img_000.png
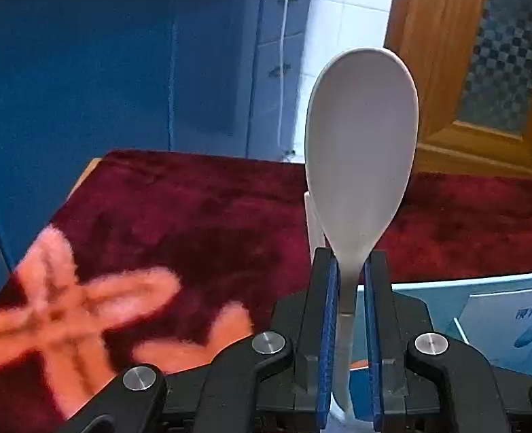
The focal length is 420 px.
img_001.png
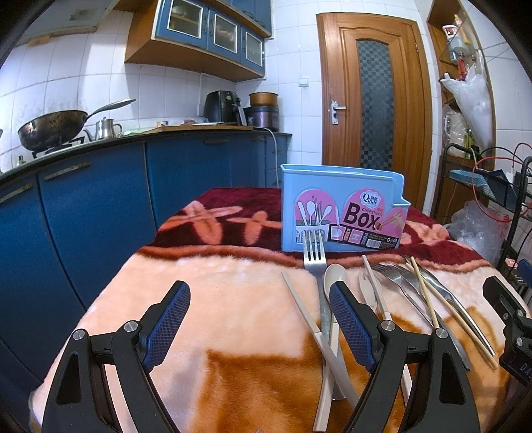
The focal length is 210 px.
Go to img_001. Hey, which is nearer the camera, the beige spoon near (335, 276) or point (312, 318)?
Point (312, 318)
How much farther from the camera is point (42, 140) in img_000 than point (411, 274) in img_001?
0.402 m
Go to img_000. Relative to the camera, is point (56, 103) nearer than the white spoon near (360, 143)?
No
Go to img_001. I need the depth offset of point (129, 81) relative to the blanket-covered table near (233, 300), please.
0.574 m
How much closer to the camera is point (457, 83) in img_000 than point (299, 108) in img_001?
0.197 m
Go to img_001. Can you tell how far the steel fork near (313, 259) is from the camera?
0.230 m
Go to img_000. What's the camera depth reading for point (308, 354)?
0.083 m
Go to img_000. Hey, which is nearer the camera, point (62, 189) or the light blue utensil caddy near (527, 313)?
The light blue utensil caddy near (527, 313)
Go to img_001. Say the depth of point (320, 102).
1.310 m
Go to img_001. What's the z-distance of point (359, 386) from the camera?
0.096 m
